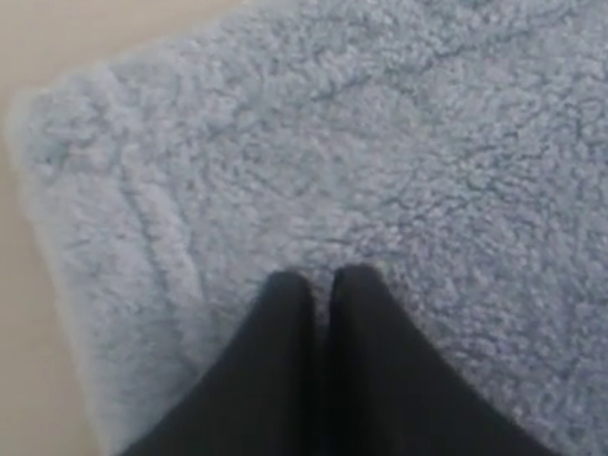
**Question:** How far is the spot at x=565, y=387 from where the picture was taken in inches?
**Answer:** It's roughly 4.8 inches from the lens.

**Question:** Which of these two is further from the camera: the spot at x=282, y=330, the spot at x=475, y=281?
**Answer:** It would be the spot at x=475, y=281.

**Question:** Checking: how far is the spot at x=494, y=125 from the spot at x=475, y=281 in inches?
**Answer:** I get 1.0 inches.

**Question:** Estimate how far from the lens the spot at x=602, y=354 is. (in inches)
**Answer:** Approximately 4.9 inches.

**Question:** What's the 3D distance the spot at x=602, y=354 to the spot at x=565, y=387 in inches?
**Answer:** Just about 0.3 inches.

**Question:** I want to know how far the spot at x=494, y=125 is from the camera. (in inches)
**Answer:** I'd say 5.1 inches.

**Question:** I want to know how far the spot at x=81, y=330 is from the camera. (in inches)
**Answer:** Somewhere near 5.2 inches.

